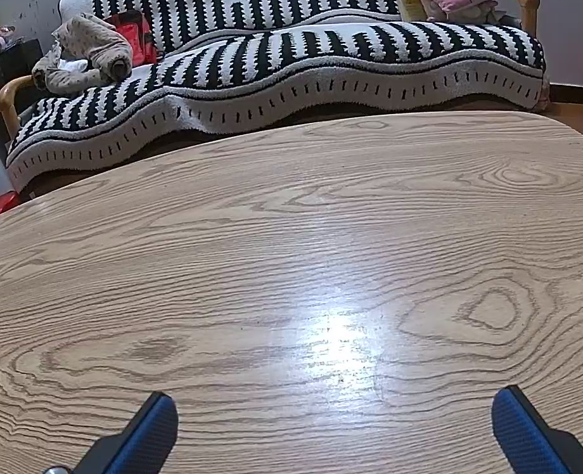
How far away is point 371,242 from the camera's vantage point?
0.34 meters

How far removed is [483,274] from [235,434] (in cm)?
22.5

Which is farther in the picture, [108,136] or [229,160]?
[108,136]

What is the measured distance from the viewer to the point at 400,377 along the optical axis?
23.1 cm

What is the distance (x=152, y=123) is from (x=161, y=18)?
63.9cm

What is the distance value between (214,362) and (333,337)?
0.09 m

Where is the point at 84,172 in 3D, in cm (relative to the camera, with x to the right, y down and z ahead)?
(-61.4, -20.6, 102.6)

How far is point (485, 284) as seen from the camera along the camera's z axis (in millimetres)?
277

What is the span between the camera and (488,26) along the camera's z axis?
93.2cm

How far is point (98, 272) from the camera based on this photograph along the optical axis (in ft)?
1.25

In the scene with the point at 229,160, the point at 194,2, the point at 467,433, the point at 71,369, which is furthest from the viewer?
the point at 194,2

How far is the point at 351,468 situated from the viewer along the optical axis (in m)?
0.19

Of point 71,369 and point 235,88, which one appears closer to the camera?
point 71,369

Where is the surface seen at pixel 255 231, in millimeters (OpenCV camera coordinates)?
(-36, -6, 380)

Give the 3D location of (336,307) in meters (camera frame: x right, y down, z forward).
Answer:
(0.034, 0.053, 0.288)

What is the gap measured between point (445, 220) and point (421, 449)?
221 millimetres

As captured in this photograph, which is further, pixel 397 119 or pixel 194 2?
pixel 194 2

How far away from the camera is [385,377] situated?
234 millimetres

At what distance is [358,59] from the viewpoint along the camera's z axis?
35.49 inches

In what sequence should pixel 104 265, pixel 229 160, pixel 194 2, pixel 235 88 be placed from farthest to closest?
1. pixel 194 2
2. pixel 235 88
3. pixel 229 160
4. pixel 104 265

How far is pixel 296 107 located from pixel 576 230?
0.78 metres

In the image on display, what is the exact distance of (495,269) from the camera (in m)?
0.29

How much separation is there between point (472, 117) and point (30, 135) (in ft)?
3.84
